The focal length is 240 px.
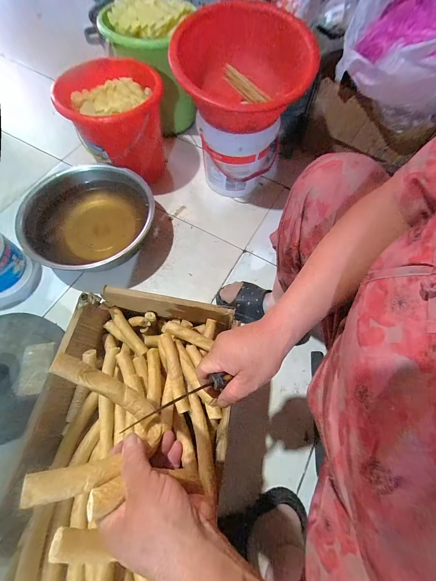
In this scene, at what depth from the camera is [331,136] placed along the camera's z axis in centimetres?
89.7

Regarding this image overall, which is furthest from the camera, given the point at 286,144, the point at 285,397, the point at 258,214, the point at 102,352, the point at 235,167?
the point at 286,144

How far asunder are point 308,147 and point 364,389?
40.75 inches

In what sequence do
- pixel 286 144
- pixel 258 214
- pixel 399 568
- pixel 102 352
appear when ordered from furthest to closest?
1. pixel 286 144
2. pixel 258 214
3. pixel 102 352
4. pixel 399 568

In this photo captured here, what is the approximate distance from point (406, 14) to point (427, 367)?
1.056 meters

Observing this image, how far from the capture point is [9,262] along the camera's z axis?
2.188 feet

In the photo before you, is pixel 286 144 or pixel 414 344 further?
pixel 286 144

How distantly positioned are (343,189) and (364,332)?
0.639 ft

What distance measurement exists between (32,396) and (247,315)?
0.559 metres

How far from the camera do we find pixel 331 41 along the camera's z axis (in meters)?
0.766

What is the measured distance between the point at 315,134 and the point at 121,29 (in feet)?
2.351

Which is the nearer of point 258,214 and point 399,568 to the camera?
point 399,568

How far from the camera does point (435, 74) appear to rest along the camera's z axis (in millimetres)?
616

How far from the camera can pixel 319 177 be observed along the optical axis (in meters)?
0.303

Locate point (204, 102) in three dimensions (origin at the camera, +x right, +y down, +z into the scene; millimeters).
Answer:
(-32, -441, 557)

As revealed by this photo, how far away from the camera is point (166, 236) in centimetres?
80.6

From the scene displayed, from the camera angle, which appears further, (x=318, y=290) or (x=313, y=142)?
(x=313, y=142)

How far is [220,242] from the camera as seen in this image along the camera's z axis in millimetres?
804

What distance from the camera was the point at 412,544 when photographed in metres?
0.131

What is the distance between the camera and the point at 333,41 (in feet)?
2.497

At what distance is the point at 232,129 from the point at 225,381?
632mm

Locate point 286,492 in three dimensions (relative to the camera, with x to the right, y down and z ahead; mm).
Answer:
(153, 452, 531)

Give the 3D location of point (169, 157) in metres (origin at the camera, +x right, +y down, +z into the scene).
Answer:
(-0.188, -0.515, 0.922)
